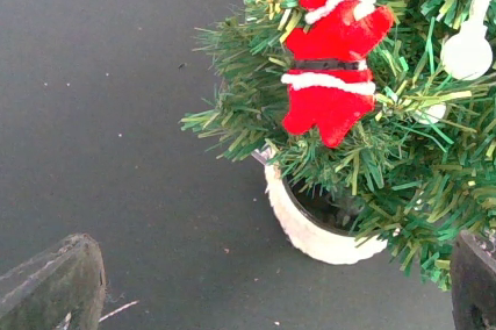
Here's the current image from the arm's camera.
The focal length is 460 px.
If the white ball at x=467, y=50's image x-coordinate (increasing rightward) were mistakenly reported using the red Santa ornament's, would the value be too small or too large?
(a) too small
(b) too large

(a)

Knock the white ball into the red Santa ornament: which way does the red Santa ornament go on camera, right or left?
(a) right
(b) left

(b)

